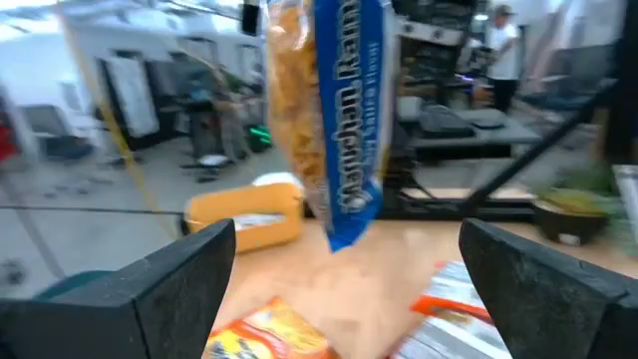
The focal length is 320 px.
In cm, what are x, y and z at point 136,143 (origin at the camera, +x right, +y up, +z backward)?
(-311.7, 66.4, -539.4)

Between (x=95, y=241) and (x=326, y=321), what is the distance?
3014mm

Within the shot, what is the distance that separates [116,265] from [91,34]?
14.044 feet

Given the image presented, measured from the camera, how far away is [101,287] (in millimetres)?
63

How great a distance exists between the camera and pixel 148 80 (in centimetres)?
517.1

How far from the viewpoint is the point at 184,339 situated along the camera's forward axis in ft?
0.25

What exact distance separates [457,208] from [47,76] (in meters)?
6.00

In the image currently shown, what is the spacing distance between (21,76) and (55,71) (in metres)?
0.39

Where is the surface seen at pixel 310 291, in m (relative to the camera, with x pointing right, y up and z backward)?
(-0.015, -0.153, -0.453)

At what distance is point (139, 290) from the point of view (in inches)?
2.45

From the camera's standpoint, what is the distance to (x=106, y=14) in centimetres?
479.3

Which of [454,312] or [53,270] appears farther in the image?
[53,270]

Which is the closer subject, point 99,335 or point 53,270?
point 99,335

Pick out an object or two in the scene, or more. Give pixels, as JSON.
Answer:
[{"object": "packet", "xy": [334, 119]}]

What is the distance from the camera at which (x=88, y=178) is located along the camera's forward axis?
458.7cm

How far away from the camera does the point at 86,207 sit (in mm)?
3518

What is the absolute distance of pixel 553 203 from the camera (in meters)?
0.49

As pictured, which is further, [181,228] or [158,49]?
[158,49]
